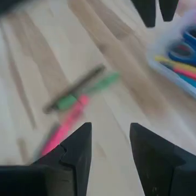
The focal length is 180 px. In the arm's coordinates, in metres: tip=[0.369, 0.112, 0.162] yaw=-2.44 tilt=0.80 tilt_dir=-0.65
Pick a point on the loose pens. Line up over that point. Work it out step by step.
Loose pens: pixel (75, 101)
Spot straight below the gripper: (127, 157)
Gap right in the picture ≈ -0.088 m
Gap up in the picture ≈ 0.100 m
Picture right, in the arm's axes = (cos(yaw), sin(yaw)) = (cos(-2.44), sin(-2.44)) = (-0.764, -0.645)
Picture up, in the arm's axes = (-sin(yaw), cos(yaw)) = (0.645, -0.764)
Move = gap right × picture right + gap up × picture up = -0.088 × (-0.764, -0.645) + 0.100 × (0.645, -0.764) = (0.132, -0.020) m
New position = tip + move = (0.369, 0.112) + (0.132, -0.020) = (0.501, 0.092) m
Length of the move = √(0.132² + (-0.020)²) = 0.134 m
Lined up before moving (within 0.02 m)? 0.134 ≥ 0.02, so no
